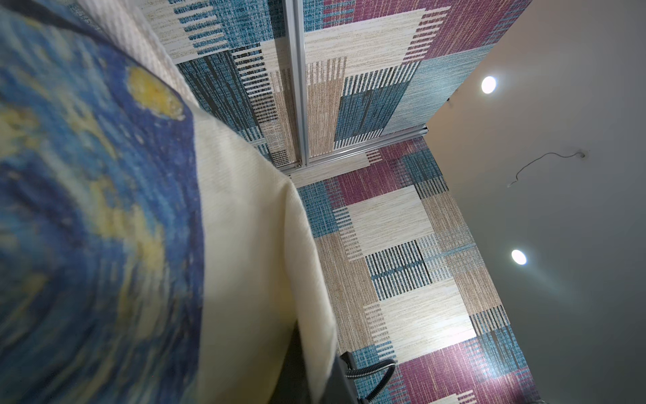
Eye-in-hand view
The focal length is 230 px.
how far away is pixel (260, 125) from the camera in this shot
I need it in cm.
Depth: 67.8 cm.
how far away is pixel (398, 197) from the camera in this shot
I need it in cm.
Depth: 95.6 cm.
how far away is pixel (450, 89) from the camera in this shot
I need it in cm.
Depth: 77.8 cm.
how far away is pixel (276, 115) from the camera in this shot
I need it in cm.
Depth: 65.9 cm.
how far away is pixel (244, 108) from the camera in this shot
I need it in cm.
Depth: 59.2 cm.
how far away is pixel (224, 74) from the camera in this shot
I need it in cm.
Depth: 48.9 cm.
